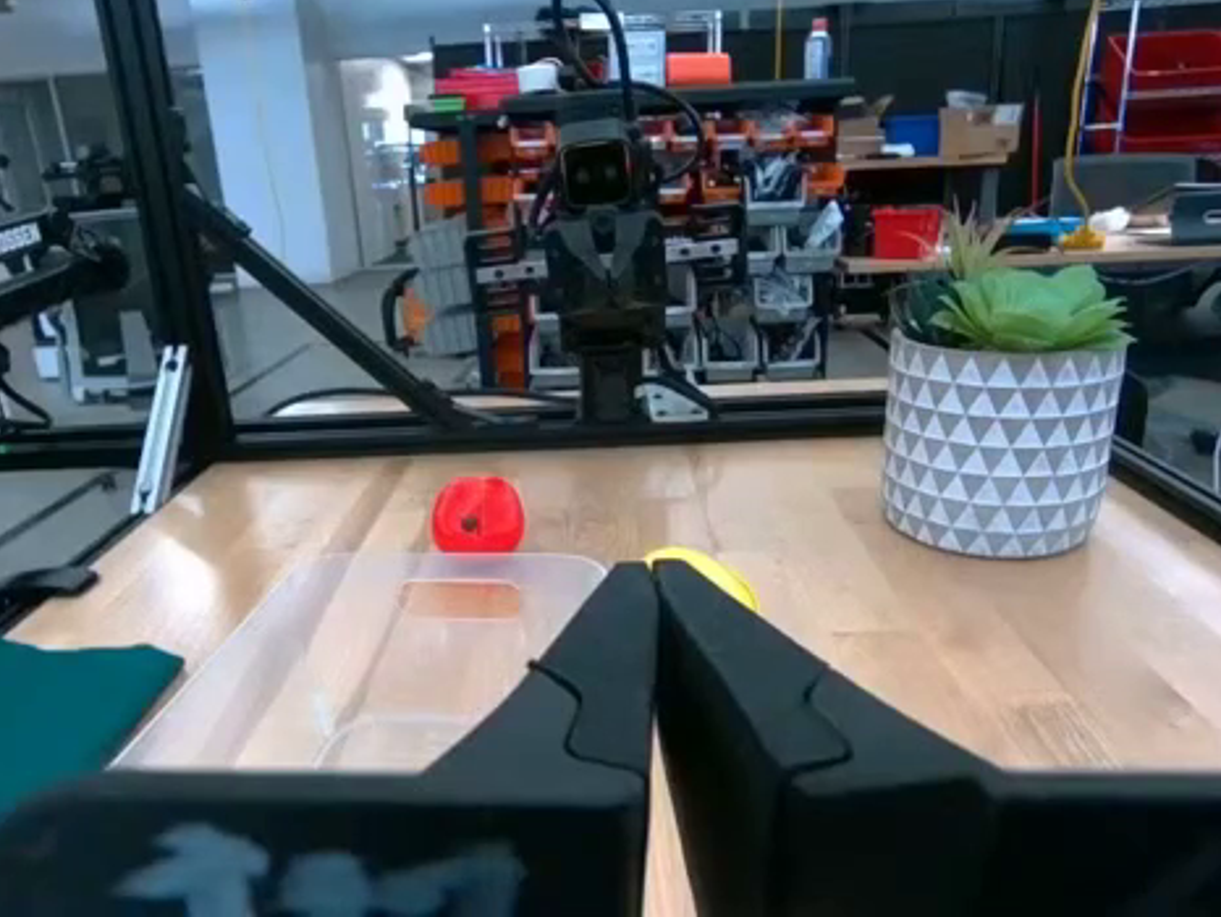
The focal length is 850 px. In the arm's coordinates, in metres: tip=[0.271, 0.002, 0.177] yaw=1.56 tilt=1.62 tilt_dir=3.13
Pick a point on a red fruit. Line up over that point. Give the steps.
Red fruit: at (475, 509)
Where the gripper would land: below the picture
Offset right in the picture: about -0.076 m
Offset up in the picture: about 0.392 m
Picture right, in the arm's axes = (cos(yaw), sin(yaw)) = (cos(1.56), sin(1.56)) = (0.011, 1.000)
Picture up, in the arm's axes = (-sin(yaw), cos(yaw)) = (-1.000, 0.011)
Move = offset right * picture right + offset up * picture up = -0.076 * (0.011, 1.000) + 0.392 * (-1.000, 0.011) = (-0.393, -0.072) m
Target = tip + move = (0.271, 0.002) + (-0.393, -0.072) = (-0.122, -0.070) m
Length of the move = sqrt((-0.393)^2 + (-0.072)^2) = 0.400 m
Lined up already (within 0.02 m)? 0.400 >= 0.02, so no
